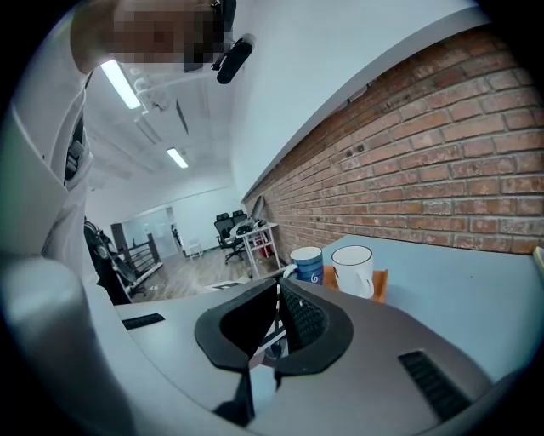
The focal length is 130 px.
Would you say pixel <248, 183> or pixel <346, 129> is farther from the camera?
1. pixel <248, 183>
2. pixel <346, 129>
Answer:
1
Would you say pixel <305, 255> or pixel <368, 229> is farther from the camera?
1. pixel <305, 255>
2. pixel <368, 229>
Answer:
2
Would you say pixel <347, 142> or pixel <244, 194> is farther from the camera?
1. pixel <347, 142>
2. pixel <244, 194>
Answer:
2
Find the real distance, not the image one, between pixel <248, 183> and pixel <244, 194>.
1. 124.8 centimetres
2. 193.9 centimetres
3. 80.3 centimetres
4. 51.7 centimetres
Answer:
3
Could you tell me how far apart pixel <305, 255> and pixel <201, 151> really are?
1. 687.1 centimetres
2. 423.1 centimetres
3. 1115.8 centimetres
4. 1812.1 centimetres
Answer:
2
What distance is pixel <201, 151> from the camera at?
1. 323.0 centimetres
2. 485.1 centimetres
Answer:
1
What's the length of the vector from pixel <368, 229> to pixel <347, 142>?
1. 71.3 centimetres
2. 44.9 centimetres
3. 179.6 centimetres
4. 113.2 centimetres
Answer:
2
